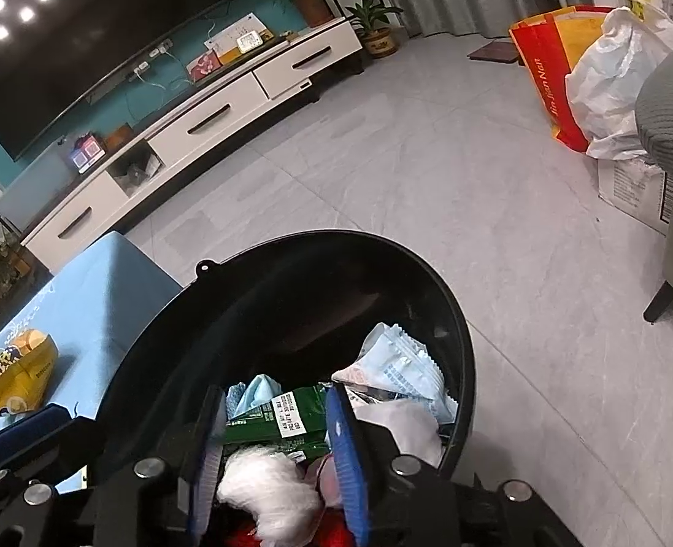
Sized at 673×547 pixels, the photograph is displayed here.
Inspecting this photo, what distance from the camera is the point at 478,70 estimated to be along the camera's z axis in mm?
1385

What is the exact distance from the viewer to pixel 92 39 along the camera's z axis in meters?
1.337

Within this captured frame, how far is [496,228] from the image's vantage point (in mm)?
759

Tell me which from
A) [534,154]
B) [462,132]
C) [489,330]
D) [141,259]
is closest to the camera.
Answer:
[141,259]

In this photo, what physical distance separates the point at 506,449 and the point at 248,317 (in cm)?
42.3

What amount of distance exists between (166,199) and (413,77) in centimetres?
134.2

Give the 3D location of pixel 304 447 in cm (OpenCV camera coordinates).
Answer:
(-1.7, 10.3, 20.9)

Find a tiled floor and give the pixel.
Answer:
(408, 196)

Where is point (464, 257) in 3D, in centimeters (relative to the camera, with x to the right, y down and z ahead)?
(26.1, -3.5, 74.1)

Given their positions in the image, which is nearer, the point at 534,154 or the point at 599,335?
the point at 599,335

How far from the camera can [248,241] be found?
1.127m

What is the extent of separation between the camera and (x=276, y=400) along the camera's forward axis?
0.767 ft

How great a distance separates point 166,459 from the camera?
74mm

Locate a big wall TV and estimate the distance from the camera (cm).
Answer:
(101,43), 137.2 cm

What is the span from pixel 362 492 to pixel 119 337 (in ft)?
0.981

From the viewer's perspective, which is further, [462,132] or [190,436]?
[462,132]

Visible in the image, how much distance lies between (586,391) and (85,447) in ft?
1.959

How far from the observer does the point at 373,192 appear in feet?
3.406

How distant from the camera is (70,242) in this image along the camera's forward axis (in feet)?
5.050

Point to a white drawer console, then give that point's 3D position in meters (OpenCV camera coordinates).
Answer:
[218, 123], at (-0.543, -0.731, 1.651)
